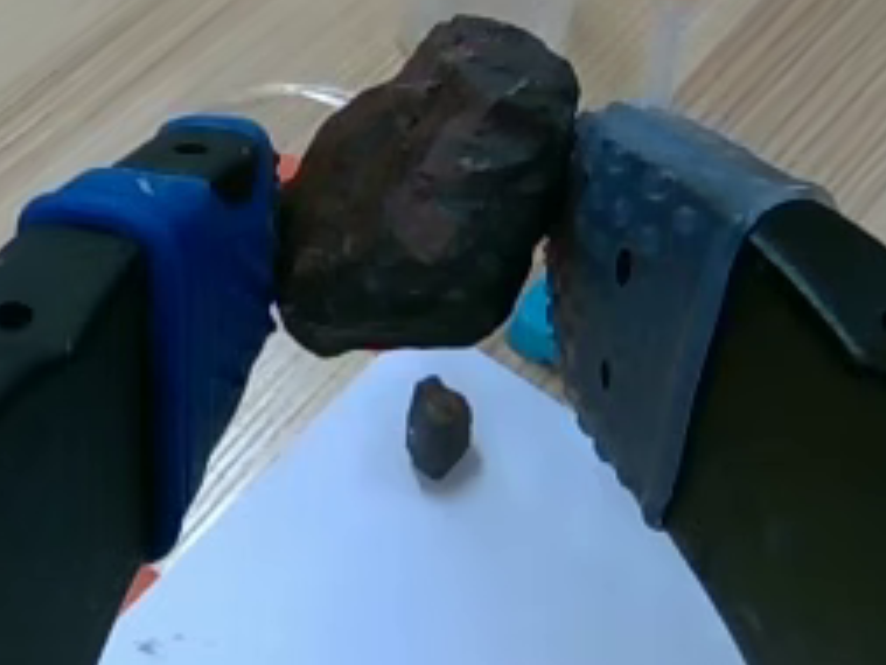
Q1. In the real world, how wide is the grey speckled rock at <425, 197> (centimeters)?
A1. 2.6cm

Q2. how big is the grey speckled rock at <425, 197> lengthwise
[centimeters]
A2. 4.0cm

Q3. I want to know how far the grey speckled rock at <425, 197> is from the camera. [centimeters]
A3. 14.4cm

